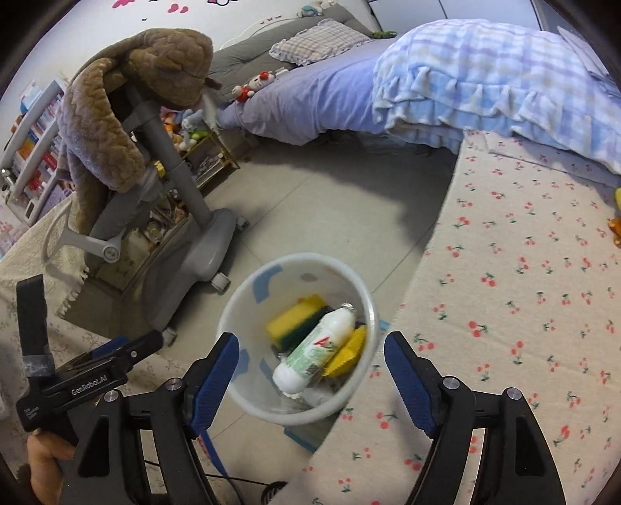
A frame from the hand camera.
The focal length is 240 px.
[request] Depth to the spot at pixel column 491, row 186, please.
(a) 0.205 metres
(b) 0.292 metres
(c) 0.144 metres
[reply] (a) 0.205 metres
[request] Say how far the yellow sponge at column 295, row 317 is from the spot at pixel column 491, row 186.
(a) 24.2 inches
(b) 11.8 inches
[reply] (b) 11.8 inches
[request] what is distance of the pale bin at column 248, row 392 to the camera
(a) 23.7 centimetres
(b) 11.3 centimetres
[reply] (a) 23.7 centimetres
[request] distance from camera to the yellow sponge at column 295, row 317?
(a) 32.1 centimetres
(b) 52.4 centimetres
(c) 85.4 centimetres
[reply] (a) 32.1 centimetres
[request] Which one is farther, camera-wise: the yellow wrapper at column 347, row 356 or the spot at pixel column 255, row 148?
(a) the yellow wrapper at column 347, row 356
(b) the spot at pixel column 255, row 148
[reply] (b) the spot at pixel column 255, row 148
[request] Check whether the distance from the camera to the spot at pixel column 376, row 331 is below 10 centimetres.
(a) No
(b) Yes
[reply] (a) No
